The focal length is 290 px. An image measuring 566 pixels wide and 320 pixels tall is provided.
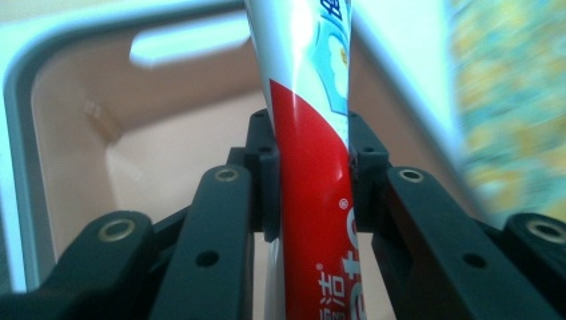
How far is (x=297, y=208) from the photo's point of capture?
3.34 inches

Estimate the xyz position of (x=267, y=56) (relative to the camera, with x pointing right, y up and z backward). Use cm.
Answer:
(-0.5, 3.5, -9.7)

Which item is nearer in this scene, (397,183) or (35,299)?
(35,299)

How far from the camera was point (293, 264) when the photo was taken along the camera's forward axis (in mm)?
83

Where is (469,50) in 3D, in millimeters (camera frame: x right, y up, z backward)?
(212, 126, -328)

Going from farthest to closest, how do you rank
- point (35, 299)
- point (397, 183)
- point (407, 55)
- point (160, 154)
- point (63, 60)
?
1. point (407, 55)
2. point (160, 154)
3. point (63, 60)
4. point (397, 183)
5. point (35, 299)

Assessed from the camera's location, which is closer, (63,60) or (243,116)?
(63,60)

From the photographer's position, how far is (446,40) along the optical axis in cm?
33.4

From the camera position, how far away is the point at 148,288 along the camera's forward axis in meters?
0.062

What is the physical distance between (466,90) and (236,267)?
336 mm

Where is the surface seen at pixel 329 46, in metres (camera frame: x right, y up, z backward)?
(0.015, 0.038, -0.095)

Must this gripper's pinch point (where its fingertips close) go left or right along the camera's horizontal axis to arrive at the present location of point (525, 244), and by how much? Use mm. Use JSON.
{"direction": "right", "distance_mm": 45}

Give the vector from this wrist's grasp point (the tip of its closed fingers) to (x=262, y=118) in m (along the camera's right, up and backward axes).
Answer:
(-0.013, 0.012, -0.005)

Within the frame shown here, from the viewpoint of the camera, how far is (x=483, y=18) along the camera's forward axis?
0.340 meters

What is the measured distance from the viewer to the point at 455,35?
1.097ft

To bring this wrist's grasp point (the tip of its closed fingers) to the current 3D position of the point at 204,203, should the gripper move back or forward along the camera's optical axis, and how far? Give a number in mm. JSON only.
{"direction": "back", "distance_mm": 38}

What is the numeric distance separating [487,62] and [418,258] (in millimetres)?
356

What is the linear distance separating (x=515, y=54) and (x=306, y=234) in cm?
38.7

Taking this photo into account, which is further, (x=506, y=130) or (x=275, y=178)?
(x=506, y=130)

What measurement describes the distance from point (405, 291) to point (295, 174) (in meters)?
0.041

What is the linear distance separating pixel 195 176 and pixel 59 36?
12.7cm

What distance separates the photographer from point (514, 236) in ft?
0.203

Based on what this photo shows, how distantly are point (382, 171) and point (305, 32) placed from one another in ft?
0.165

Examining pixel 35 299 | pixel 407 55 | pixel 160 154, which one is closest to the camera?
pixel 35 299

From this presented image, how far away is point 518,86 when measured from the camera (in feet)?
1.026

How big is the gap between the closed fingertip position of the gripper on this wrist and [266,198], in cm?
2.7

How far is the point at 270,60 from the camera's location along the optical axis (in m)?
0.096
